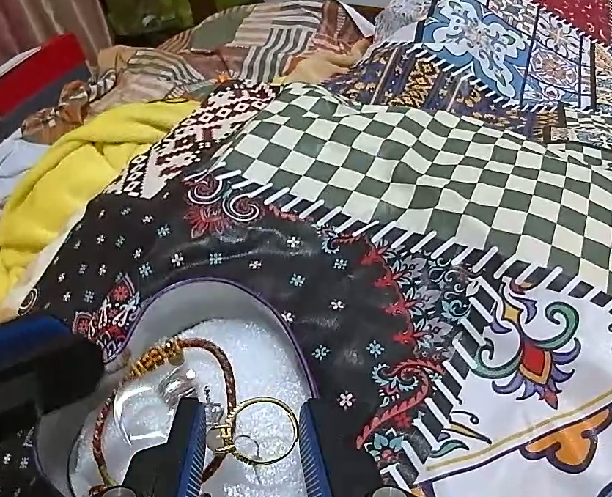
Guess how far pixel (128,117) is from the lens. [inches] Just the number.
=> 15.2
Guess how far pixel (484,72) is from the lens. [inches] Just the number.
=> 16.7
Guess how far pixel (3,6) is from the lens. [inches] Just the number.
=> 46.6
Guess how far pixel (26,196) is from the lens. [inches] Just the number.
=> 15.0
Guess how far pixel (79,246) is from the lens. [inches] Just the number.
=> 9.9
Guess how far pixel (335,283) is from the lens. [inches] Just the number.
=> 8.1
